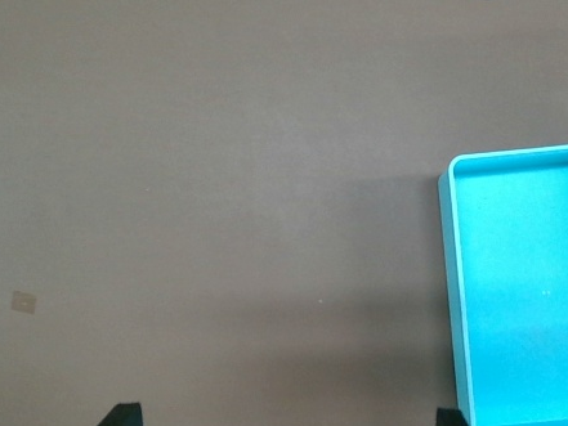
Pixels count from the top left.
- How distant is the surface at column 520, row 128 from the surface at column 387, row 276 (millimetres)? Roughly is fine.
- 227 mm.
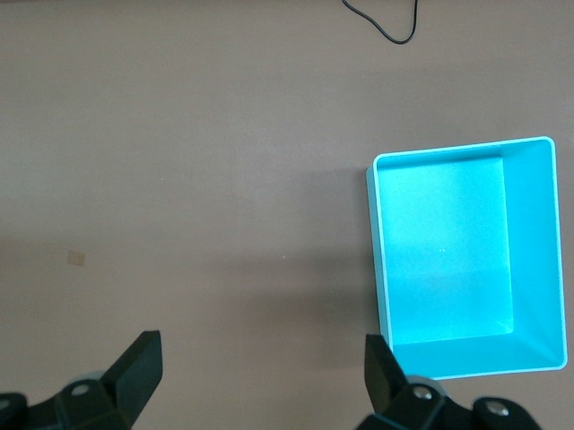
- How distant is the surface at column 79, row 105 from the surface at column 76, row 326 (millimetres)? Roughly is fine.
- 375 mm.
